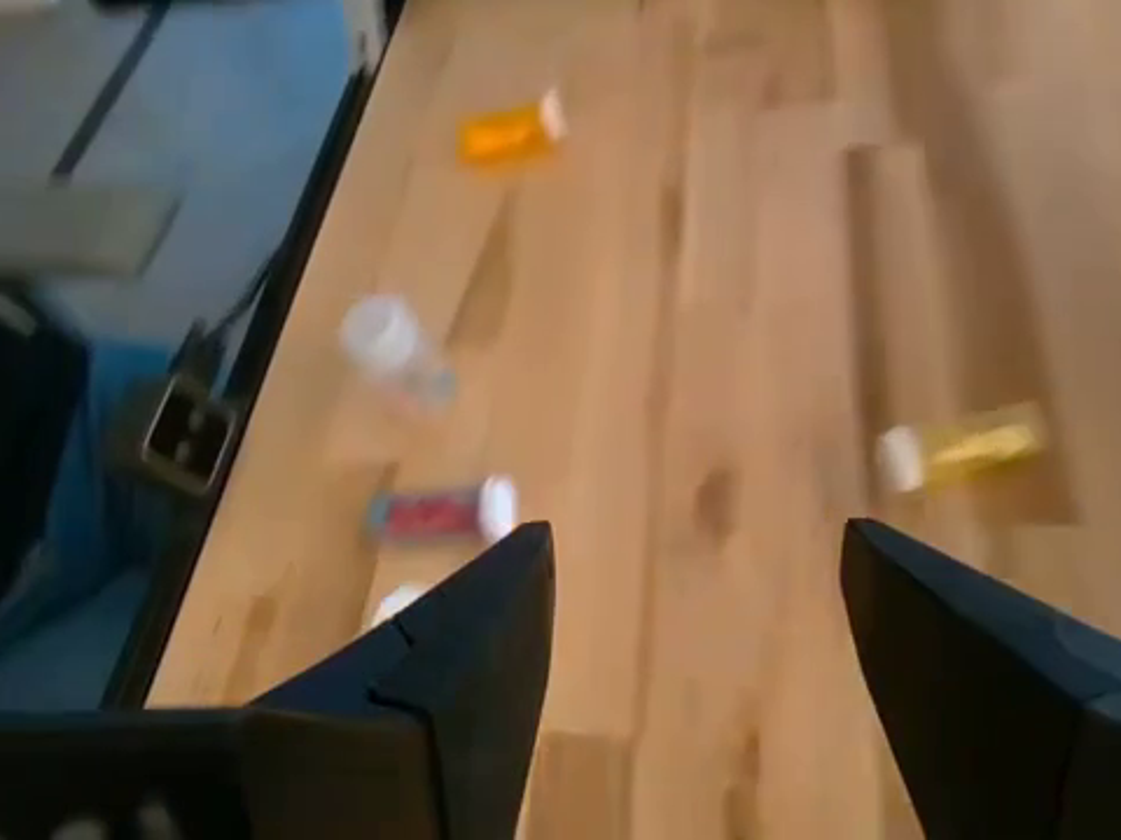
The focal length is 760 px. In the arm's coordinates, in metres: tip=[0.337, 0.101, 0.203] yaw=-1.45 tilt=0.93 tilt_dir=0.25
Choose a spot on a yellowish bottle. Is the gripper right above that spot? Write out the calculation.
Yellowish bottle: at (507, 136)
Where the gripper would land: (761, 761)
Offset right in the picture ≈ -0.125 m
Offset up in the picture ≈ 0.352 m
Picture right, in the arm's axes = (cos(yaw), sin(yaw)) = (cos(-1.45), sin(-1.45)) = (0.121, -0.993)
Picture up, in the arm's axes = (-sin(yaw), cos(yaw)) = (0.993, 0.121)
Move = offset right * picture right + offset up * picture up = -0.125 * (0.121, -0.993) + 0.352 * (0.993, 0.121) = (0.334, 0.167) m
Target = tip + move = (0.337, 0.101) + (0.334, 0.167) = (0.671, 0.268) m
Length of the move = sqrt(0.334^2 + 0.167^2) = 0.373 m
Lined up (within 0.02 m)? 0.373 >= 0.02, so no
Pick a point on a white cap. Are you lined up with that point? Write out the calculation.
White cap: at (377, 334)
Where the gripper would land: (761, 761)
Offset right in the picture ≈ -0.153 m
Offset up in the picture ≈ 0.168 m
Picture right, in the arm's axes = (cos(yaw), sin(yaw)) = (cos(-1.45), sin(-1.45)) = (0.121, -0.993)
Picture up, in the arm's axes = (-sin(yaw), cos(yaw)) = (0.993, 0.121)
Move = offset right * picture right + offset up * picture up = -0.153 * (0.121, -0.993) + 0.168 * (0.993, 0.121) = (0.148, 0.172) m
Target = tip + move = (0.337, 0.101) + (0.148, 0.172) = (0.485, 0.273) m
Length of the move = sqrt(0.148^2 + 0.172^2) = 0.227 m
Lined up (within 0.02 m)? 0.227 >= 0.02, so no
